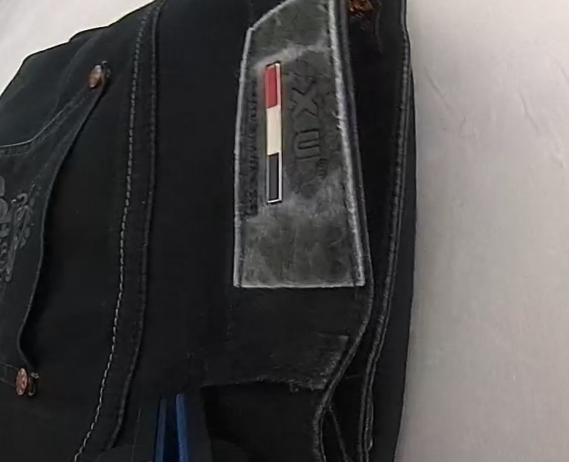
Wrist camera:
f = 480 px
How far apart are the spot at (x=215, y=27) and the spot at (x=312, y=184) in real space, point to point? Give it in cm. Roughly 8.2 centimetres
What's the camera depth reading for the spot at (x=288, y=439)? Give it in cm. Roughly 10.0 centimetres
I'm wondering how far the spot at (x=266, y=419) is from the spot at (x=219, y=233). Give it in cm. Roughly 5.8 centimetres
